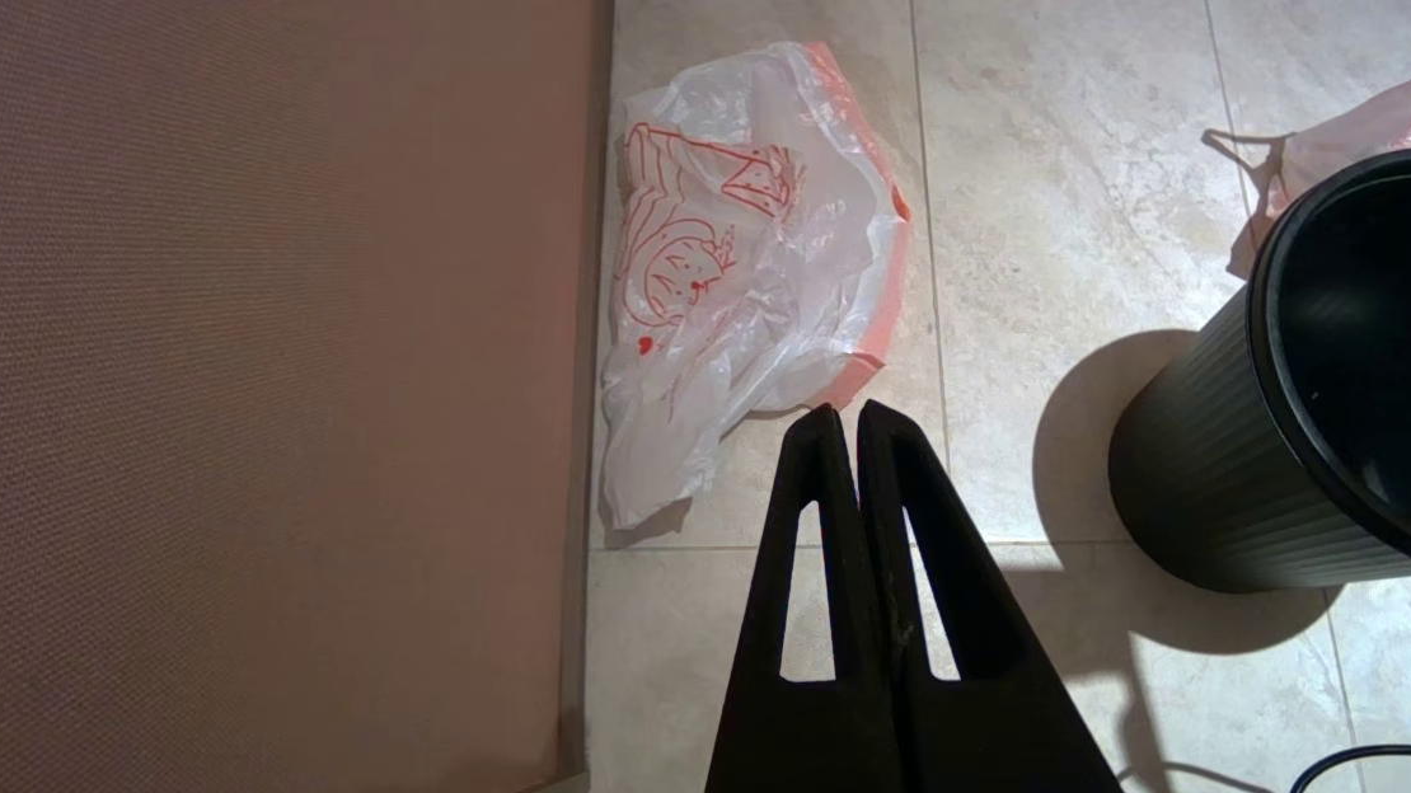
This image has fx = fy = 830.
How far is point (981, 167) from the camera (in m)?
0.787
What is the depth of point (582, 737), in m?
0.629
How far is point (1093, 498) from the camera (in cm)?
70.1
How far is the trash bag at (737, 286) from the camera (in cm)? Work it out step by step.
Real size ~ 24.3 cm
Opposite edges: (611, 278), (899, 298)
Size in the image = sqrt((899 - 611)**2 + (298 - 278)**2) = 289 px
Depth = focal length * real size / size in the image = 830 * 24.3 / 289 = 69.8 cm
